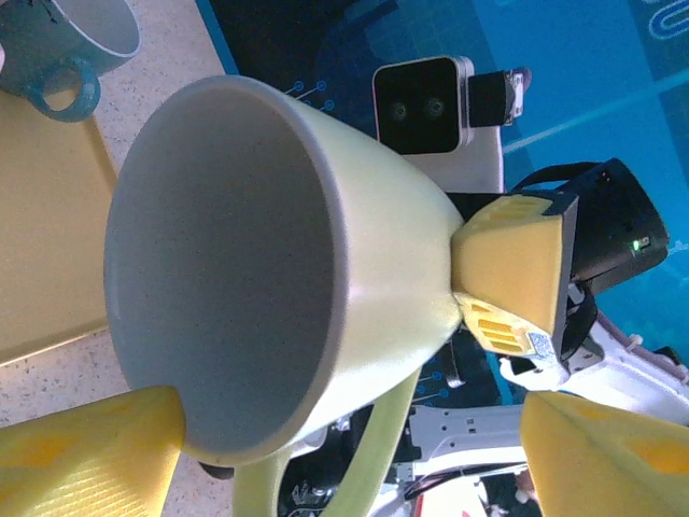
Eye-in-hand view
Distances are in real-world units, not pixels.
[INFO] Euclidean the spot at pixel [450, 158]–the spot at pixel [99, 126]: 37 cm
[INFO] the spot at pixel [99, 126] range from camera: 41 cm
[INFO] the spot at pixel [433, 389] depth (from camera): 76 cm
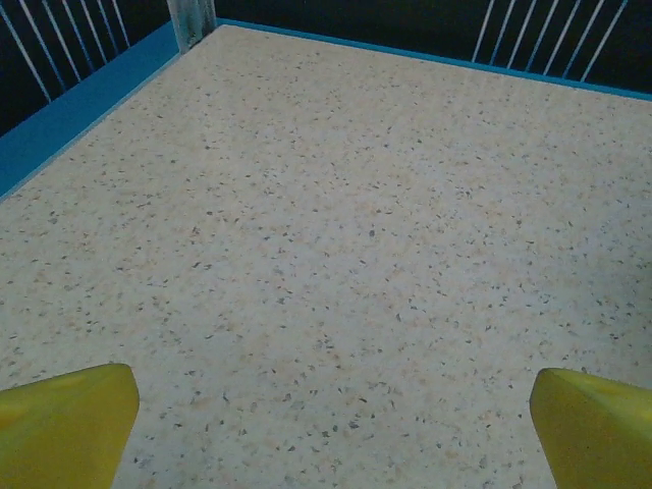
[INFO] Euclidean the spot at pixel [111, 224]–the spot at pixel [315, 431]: 17 cm
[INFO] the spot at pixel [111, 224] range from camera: 23 cm
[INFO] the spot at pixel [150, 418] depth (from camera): 16 cm
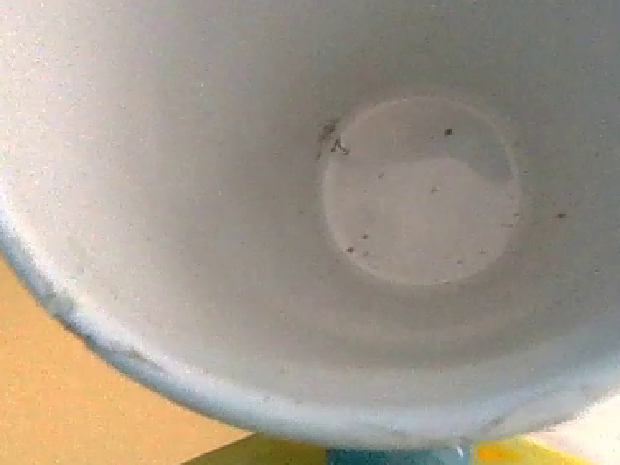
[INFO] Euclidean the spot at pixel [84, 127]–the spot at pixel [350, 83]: 5 cm
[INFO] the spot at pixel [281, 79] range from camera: 10 cm
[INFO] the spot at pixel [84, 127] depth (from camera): 7 cm
